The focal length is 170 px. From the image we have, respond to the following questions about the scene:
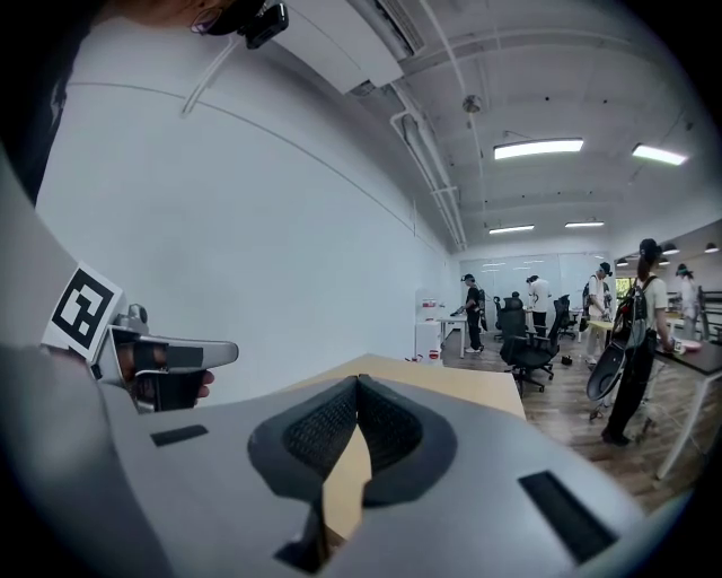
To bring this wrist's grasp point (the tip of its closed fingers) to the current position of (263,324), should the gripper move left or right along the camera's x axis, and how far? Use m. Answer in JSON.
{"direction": "left", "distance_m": 0.417}

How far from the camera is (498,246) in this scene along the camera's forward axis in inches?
154.59

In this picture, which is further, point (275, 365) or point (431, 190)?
point (431, 190)

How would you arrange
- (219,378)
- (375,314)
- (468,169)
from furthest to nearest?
(468,169)
(375,314)
(219,378)

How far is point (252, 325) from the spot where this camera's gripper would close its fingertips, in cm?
69.9

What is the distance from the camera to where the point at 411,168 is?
2.263 metres

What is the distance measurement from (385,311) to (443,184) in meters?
1.988

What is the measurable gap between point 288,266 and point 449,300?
4656mm

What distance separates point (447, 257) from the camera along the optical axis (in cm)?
435.6

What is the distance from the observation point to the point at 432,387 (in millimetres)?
712

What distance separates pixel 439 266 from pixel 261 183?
3.511m

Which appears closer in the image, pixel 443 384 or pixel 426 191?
pixel 443 384

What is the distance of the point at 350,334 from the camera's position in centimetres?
114.3

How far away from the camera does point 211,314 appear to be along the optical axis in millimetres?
506

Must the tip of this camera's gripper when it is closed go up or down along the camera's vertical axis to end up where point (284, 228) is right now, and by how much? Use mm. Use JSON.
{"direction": "up", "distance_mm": 349}

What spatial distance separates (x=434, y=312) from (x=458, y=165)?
272.7cm

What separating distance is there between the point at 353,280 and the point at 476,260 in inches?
181.59

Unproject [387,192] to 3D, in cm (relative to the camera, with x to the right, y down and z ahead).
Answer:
(28.5, -103.4, 166.4)

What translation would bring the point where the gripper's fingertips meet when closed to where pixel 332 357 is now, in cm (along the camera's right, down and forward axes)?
(-16.9, 36.5, 89.2)

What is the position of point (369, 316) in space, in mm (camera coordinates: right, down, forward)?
(68, 217, 1333)

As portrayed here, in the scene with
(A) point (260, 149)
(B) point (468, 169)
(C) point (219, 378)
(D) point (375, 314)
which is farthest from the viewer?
(B) point (468, 169)

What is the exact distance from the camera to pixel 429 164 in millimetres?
1595

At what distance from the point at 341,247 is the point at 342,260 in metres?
0.082

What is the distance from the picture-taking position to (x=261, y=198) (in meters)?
0.656

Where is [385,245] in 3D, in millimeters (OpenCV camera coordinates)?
(230, -411, 1562)

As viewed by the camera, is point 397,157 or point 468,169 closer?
point 397,157

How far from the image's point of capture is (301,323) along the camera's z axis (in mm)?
840
